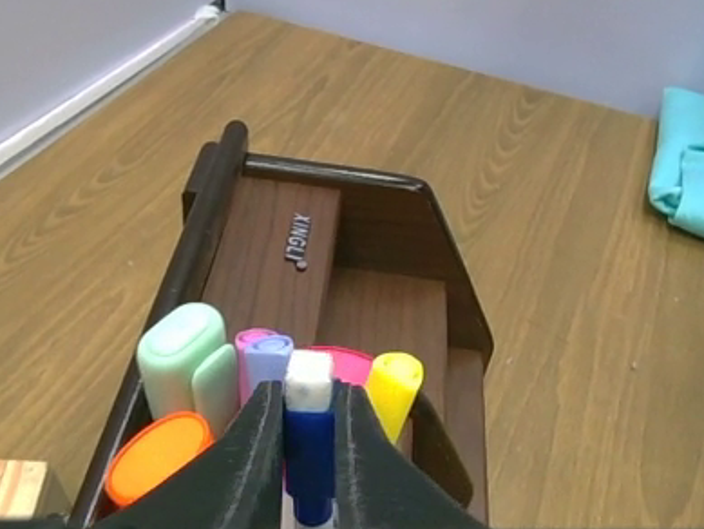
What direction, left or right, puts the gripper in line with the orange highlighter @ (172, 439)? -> left
